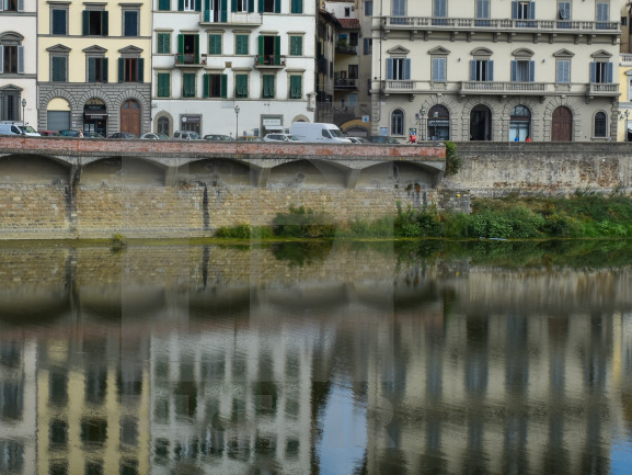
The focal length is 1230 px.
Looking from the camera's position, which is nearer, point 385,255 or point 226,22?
point 385,255

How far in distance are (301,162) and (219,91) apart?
28.0ft

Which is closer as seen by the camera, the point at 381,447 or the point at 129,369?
the point at 381,447

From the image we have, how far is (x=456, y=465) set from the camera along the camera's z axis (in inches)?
911

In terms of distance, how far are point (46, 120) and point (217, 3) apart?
10356 mm

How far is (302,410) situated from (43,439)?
572 centimetres

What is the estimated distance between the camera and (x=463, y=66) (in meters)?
64.9

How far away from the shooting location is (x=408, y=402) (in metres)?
27.8

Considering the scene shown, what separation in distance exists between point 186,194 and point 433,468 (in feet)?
110

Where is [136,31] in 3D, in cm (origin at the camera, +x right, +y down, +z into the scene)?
(-900, -1032, 6133)

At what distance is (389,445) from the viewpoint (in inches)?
962

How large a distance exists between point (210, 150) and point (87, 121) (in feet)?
34.6

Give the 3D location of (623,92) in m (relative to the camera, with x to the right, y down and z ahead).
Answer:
(16.73, -7.87, 67.88)

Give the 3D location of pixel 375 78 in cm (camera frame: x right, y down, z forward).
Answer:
(305, -822, 6395)

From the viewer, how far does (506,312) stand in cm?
3907

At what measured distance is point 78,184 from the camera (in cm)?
5333

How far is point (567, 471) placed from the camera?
23051mm

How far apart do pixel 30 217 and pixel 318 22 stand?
23359 millimetres

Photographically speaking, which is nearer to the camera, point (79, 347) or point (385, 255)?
point (79, 347)

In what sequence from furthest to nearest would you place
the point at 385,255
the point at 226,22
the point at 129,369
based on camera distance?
the point at 226,22
the point at 385,255
the point at 129,369

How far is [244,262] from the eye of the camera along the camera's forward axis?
4853 centimetres

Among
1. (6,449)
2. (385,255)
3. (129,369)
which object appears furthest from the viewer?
(385,255)

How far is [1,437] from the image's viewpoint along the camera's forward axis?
2471 centimetres
